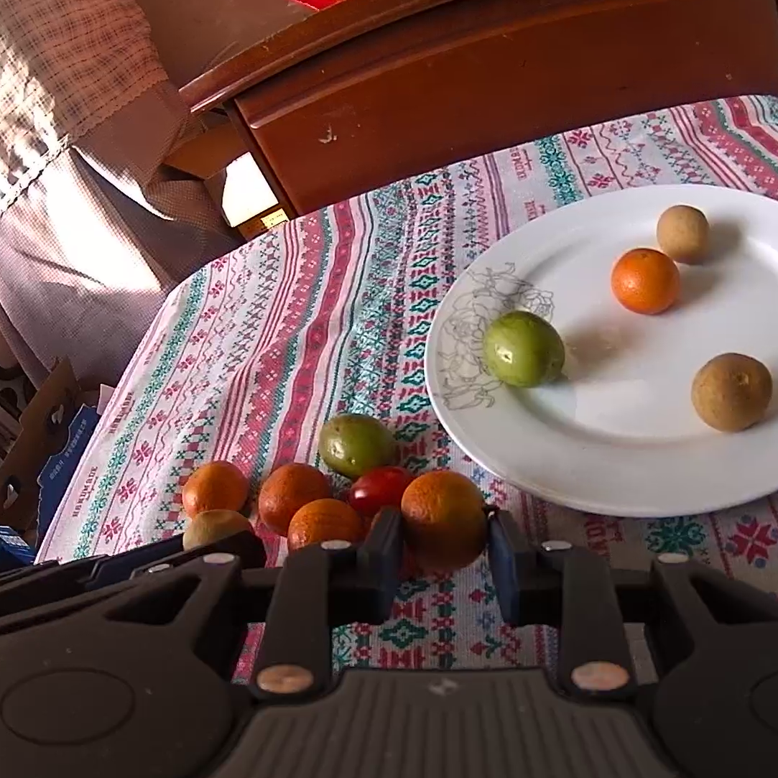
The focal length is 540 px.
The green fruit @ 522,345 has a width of 3 cm.
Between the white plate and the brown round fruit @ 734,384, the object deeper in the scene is the white plate.
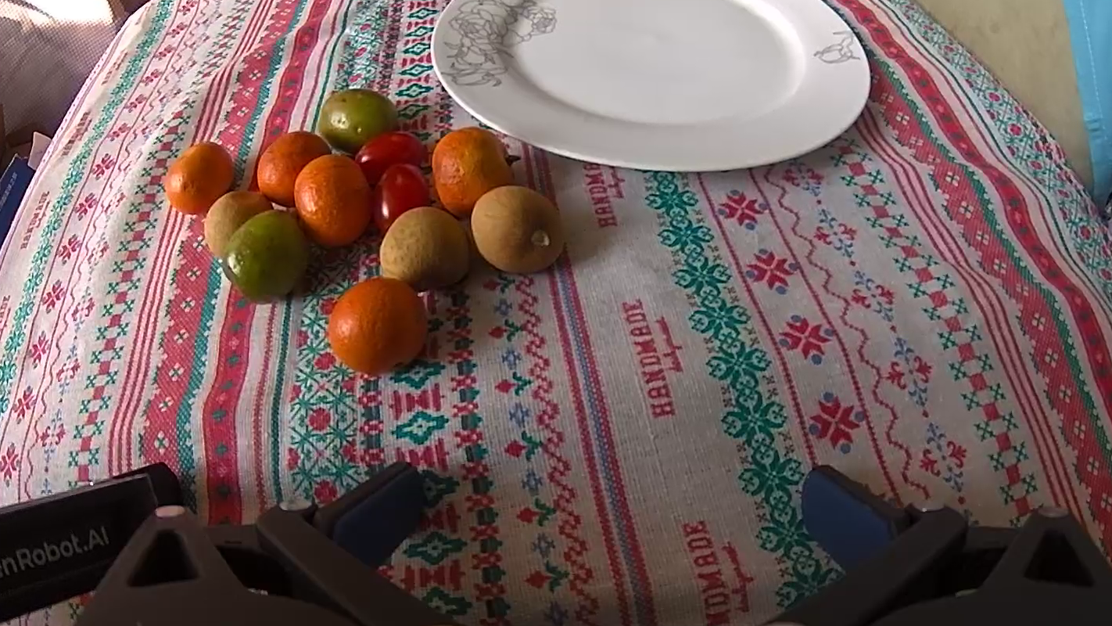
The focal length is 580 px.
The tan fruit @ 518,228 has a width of 3 cm.
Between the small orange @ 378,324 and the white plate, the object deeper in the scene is the white plate.
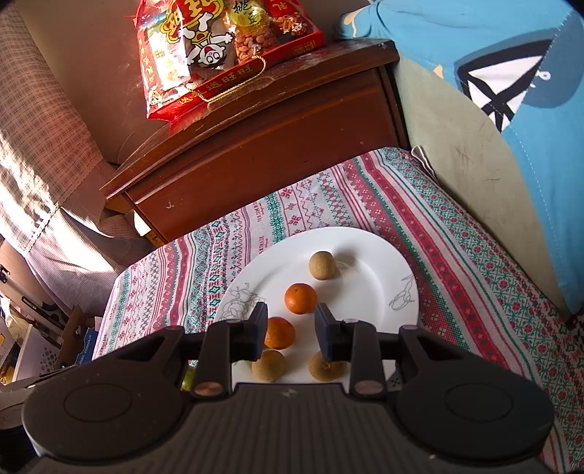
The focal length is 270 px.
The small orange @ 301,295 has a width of 3 cm.
